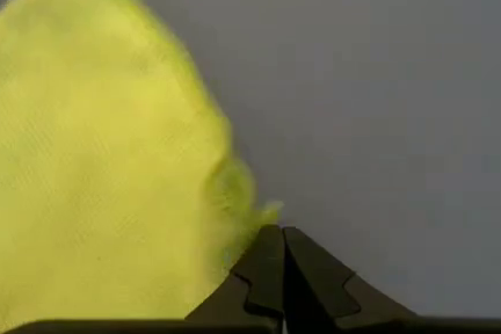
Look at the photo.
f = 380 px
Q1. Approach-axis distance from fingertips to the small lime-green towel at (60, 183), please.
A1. 0.03 meters

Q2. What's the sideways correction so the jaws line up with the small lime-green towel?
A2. 0.08 meters to the left

